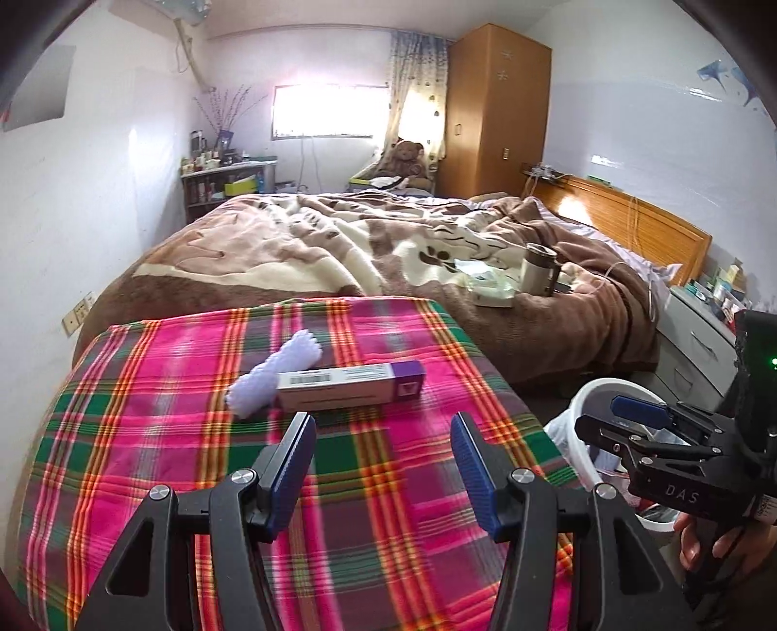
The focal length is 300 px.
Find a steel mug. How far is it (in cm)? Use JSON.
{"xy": [537, 270], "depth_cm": 66.8}
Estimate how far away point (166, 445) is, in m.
0.205
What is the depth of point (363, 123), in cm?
203.9
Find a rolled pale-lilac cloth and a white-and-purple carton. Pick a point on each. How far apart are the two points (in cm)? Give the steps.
Rolled pale-lilac cloth: at (275, 379), depth: about 26.0 cm
White-and-purple carton: at (350, 389), depth: about 25.6 cm
Gap across the image: about 7.1 cm
Depth gap = 26.0 - 25.6 = 0.4 cm
Total distance = sqrt(gap across the image^2 + depth gap^2) = sqrt(7.1^2 + 0.4^2) = 7.1 cm
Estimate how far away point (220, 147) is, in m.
1.782
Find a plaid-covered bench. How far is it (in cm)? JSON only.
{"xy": [194, 389], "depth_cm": 26.7}
